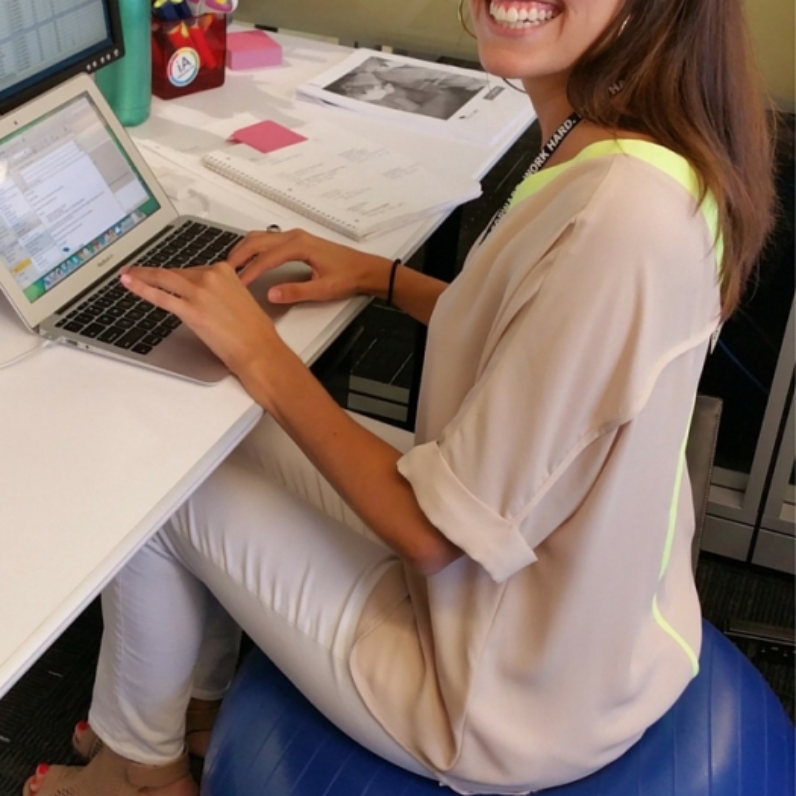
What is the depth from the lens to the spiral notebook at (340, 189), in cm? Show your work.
Edge pixels: (202, 159), (479, 192)
Actual size across the line of sight ≈ 35.0 cm
Size in pixels = sqrt((479 - 202)^2 + (192 - 159)^2) = 279 px
Focal length ≈ 1280 px
Distance = focal length * actual size / size in pixels = 1280 * 35.0 / 279 = 160.6 cm
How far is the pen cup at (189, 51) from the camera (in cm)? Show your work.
Edge pixels: (189, 18), (189, 95)
Actual size across the line of sight ≈ 10.9 cm
Size in pixels = 95 - 18 = 77 px
Distance = focal length * actual size / size in pixels = 1280 * 10.9 / 77 = 181.2 cm
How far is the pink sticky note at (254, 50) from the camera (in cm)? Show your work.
Edge pixels: (226, 50), (282, 50)
Actual size across the line of sight ≈ 8.5 cm
Size in pixels = 282 - 226 = 56 px
Distance = focal length * actual size / size in pixels = 1280 * 8.5 / 56 = 194.3 cm
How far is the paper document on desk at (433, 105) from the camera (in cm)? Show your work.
Edge pixels: (324, 69), (530, 124)
Actual size across the line of sight ≈ 31.0 cm
Size in pixels = sqrt((530 - 324)^2 + (124 - 69)^2) = 213 px
Distance = focal length * actual size / size in pixels = 1280 * 31.0 / 213 = 186.3 cm
